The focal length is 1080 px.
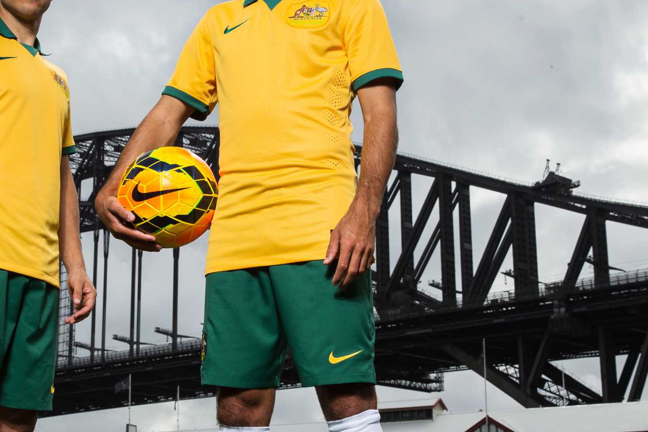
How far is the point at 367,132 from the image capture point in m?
4.17

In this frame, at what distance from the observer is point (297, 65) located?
14.4 feet

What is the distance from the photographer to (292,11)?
448 cm

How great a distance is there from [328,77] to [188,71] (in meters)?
0.71

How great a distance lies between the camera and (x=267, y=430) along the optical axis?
170 inches

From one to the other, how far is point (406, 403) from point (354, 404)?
158ft

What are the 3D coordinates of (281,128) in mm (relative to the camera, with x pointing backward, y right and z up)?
(-4289, -170, 349)

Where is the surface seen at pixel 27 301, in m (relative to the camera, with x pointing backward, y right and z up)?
(-4.59, -1.29, -0.37)

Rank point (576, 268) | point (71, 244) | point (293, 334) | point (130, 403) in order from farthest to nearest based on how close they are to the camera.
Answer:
point (130, 403) > point (576, 268) > point (71, 244) > point (293, 334)

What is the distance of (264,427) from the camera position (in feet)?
14.1

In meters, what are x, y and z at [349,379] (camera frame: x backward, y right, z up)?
(-3.96, 0.09, -0.59)

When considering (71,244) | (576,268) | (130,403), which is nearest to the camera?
(71,244)

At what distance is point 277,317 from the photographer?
4.15m

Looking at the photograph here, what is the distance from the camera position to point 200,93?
4696mm

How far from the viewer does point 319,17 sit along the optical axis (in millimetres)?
4436

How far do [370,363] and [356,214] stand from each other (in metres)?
0.56

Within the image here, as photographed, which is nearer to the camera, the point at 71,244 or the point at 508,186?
the point at 71,244

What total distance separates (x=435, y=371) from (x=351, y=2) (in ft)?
204

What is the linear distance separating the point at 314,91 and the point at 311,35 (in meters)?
0.25

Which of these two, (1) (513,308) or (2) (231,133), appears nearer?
(2) (231,133)

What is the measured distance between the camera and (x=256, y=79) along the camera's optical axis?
440 cm

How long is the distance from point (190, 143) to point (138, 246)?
64.2m

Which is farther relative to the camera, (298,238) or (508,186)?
(508,186)
